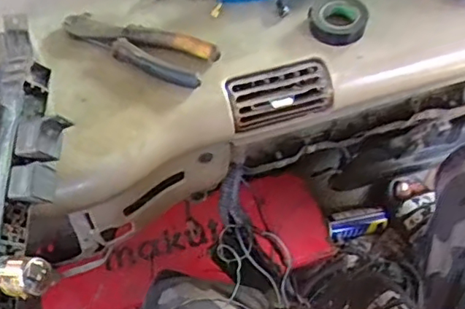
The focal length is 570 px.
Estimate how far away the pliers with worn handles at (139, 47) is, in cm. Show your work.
Opposite edges: (63, 22), (216, 60)
Physical size ~ 16.2 cm
Size in the image = sqrt((216 - 63)**2 + (60 - 22)**2) = 158 px
Distance = focal length * physical size / size in the image = 570 * 16.2 / 158 = 58.4 cm
